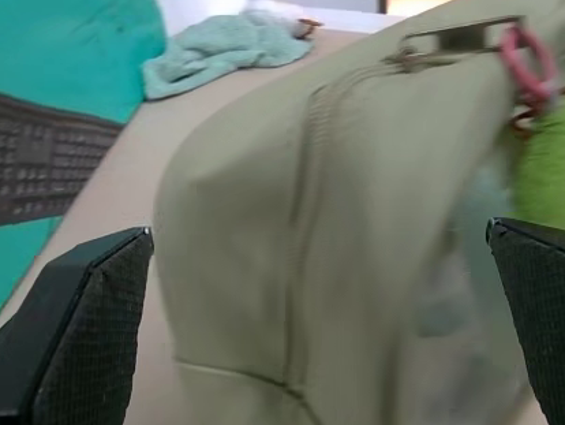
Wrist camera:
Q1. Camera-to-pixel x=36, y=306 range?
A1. 0.070 meters

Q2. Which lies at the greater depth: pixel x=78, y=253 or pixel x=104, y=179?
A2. Pixel x=104, y=179

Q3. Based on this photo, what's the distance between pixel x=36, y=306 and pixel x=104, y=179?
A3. 0.395 meters

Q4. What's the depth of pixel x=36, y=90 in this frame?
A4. 0.382 meters

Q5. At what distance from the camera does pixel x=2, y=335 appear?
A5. 0.066 meters

